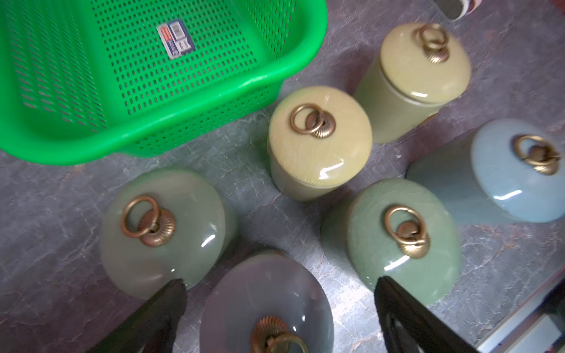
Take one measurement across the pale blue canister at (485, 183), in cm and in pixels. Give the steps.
True size ≈ 7.8 cm
Opposite edges: (485, 123), (485, 224)
Size in pixels = 224 - 123 = 101 px
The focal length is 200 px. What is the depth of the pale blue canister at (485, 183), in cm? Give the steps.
Depth = focal length * true size / size in pixels = 200 * 7.8 / 101 = 15.4 cm
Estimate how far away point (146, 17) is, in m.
0.270
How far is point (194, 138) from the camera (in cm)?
23.6
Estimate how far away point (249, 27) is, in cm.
27.2
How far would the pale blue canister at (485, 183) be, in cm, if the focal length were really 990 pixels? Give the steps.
Depth = focal length * true size / size in pixels = 990 * 7.8 / 101 = 76.5 cm
